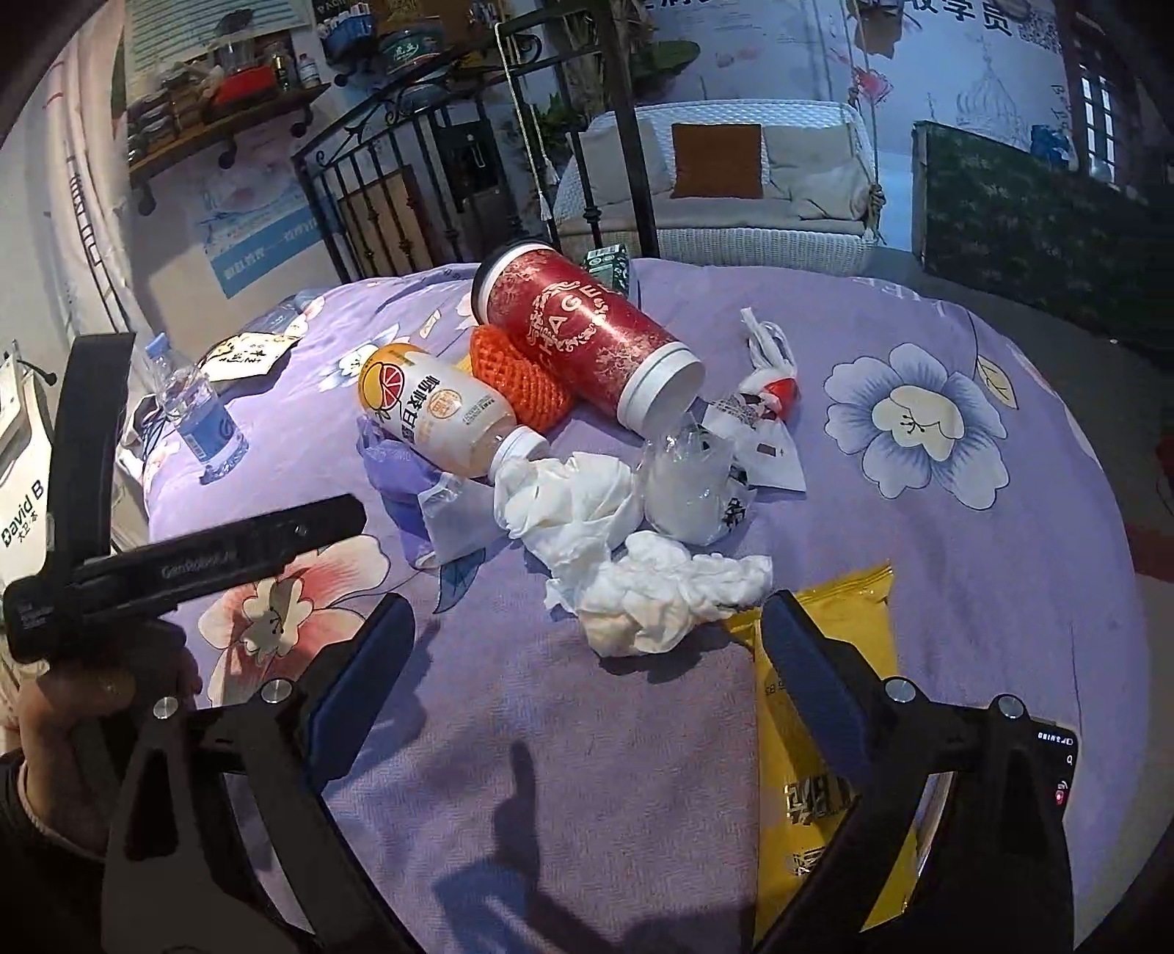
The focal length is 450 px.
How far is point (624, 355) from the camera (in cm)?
25.8
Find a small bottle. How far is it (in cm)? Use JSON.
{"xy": [221, 435], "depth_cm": 39.7}
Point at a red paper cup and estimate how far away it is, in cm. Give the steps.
Pixel: (585, 332)
Edge pixels: (554, 376), (616, 293)
Size in pixels = √((616 - 554)² + (376 - 293)²) = 104 px
True size ≈ 6.8 cm
Depth = focal length · true size / size in pixels = 450 · 6.8 / 104 = 29.4 cm
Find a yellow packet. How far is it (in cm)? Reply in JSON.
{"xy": [805, 800], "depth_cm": 9.1}
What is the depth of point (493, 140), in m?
1.393
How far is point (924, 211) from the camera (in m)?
1.306
